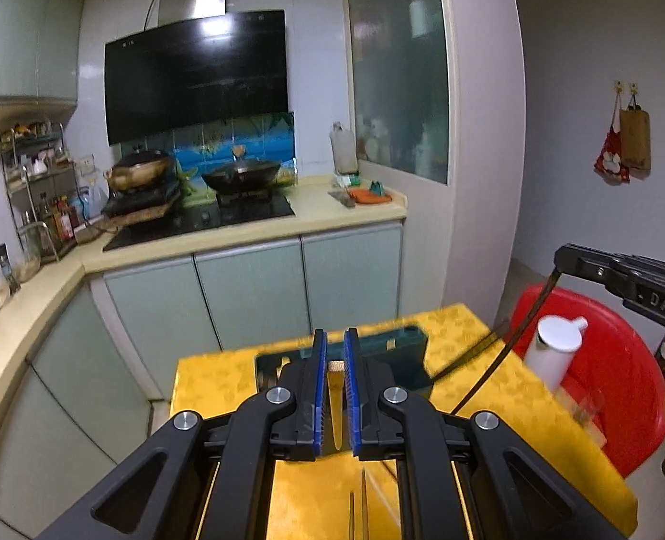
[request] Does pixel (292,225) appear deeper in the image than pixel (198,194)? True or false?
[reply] false
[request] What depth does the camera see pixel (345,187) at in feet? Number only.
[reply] 4.3
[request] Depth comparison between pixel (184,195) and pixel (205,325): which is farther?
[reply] pixel (184,195)
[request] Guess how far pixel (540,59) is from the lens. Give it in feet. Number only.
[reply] 4.1
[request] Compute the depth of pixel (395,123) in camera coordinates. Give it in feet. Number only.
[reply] 3.3
